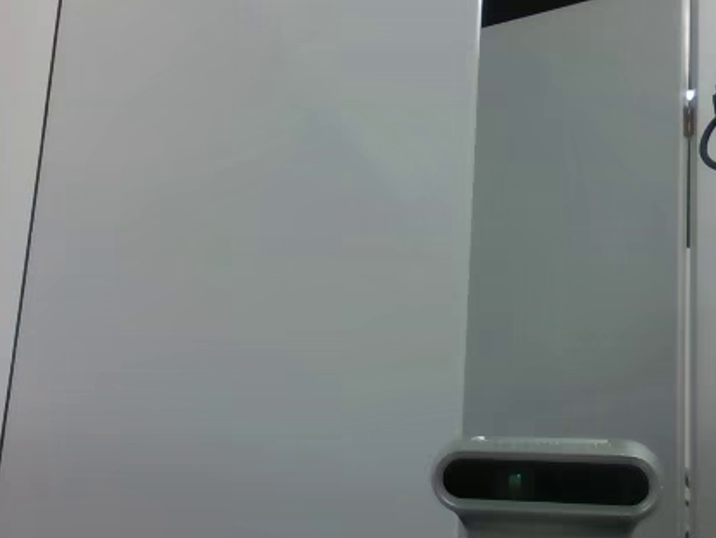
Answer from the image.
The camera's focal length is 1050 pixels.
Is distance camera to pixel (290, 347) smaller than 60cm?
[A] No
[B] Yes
[A] No
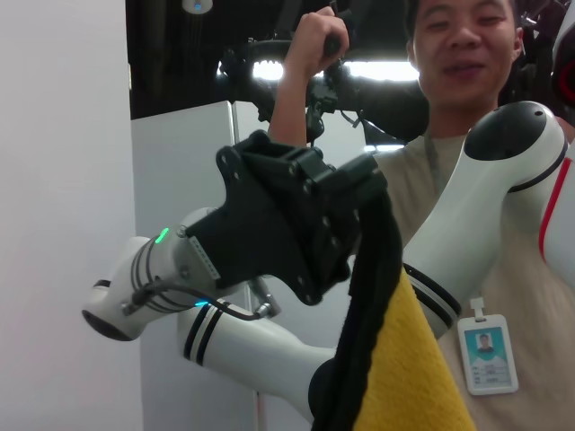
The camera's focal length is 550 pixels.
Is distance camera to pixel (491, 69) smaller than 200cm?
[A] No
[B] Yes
[B] Yes
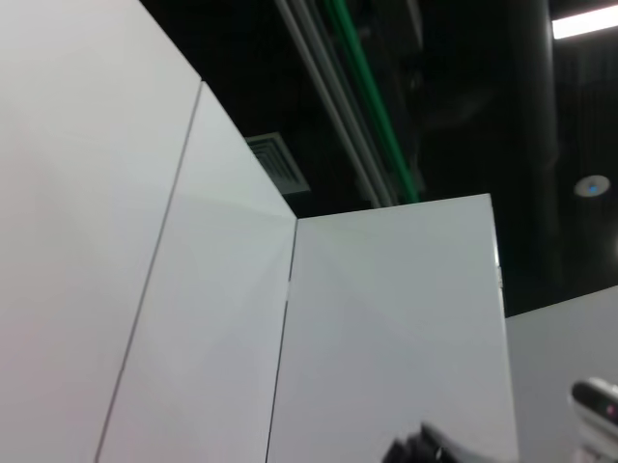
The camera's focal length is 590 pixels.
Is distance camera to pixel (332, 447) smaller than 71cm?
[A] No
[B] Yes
[A] No
